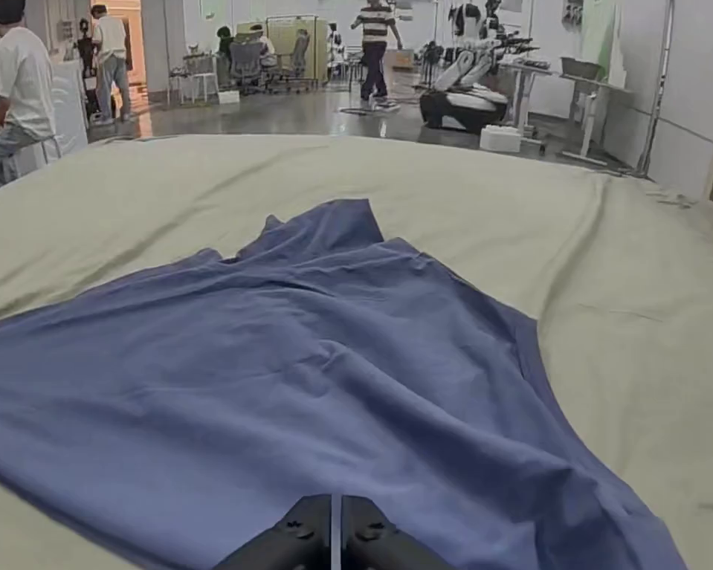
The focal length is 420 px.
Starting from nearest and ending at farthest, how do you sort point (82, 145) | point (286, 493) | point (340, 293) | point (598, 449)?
point (286, 493) → point (598, 449) → point (340, 293) → point (82, 145)

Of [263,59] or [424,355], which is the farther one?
[263,59]

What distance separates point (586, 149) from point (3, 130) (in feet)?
13.766

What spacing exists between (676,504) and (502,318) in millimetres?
214

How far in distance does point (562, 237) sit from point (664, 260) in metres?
0.179

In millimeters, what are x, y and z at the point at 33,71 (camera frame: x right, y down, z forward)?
(-1505, -1069, 1471)

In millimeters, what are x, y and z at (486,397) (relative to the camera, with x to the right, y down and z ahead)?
(92, 78, 281)

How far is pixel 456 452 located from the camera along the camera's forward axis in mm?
236

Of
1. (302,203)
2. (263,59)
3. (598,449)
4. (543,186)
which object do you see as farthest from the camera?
(263,59)

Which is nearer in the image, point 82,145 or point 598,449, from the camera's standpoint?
point 598,449

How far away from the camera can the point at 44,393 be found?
254mm

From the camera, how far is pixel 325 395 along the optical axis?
283mm

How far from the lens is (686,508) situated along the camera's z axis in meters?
0.202

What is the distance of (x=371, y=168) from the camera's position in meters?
0.822

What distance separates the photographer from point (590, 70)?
9.952 ft

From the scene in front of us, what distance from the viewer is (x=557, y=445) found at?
23.5cm

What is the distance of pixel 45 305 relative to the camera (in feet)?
1.199

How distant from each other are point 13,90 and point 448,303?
219.1cm

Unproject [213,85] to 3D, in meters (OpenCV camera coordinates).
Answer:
(-2.165, -3.143, 5.922)

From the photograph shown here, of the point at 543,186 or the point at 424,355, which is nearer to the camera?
the point at 424,355

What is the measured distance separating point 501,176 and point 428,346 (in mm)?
632

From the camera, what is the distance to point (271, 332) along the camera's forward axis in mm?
332

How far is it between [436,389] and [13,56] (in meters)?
2.261
